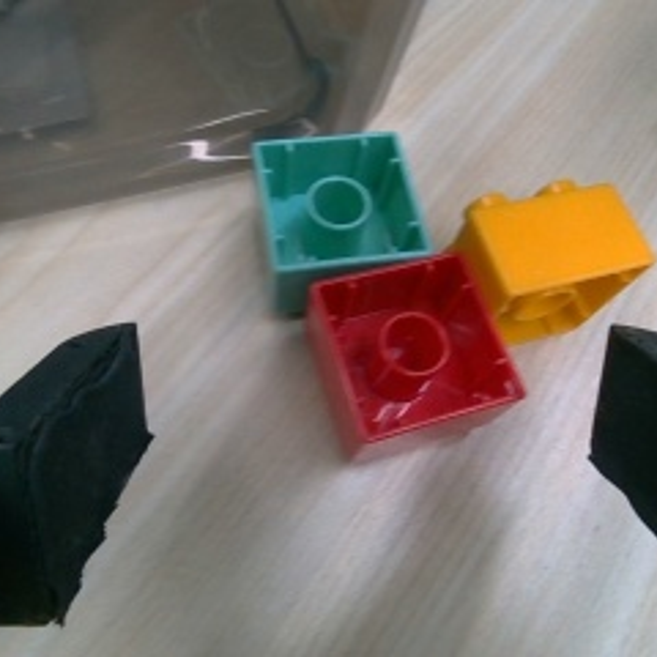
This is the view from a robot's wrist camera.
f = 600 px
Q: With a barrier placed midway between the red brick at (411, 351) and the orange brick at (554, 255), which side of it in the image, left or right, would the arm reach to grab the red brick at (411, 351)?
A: left
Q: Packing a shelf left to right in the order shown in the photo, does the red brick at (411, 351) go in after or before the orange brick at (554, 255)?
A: before
